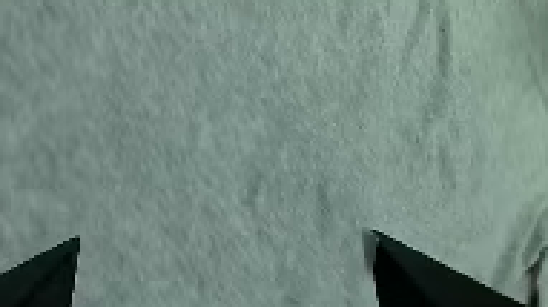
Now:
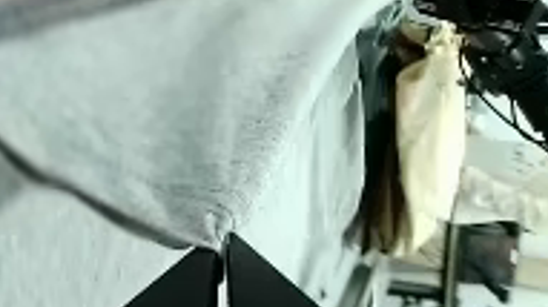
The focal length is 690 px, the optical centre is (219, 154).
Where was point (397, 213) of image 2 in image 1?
out of view
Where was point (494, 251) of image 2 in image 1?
out of view
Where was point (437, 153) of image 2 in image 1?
out of view
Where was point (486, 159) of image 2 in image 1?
out of view
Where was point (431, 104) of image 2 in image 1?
out of view
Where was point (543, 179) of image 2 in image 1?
out of view
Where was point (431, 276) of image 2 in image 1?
out of view
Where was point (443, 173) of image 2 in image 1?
out of view
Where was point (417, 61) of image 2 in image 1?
out of view
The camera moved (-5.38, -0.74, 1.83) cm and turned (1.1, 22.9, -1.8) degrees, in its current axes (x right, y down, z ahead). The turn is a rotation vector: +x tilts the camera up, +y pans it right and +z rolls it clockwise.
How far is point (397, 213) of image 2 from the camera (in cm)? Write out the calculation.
Match in image 1: out of view, so can't triangulate
Depth ~ 98.3 cm
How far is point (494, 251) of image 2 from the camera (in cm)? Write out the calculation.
Match in image 1: out of view, so can't triangulate
Depth ~ 332.9 cm
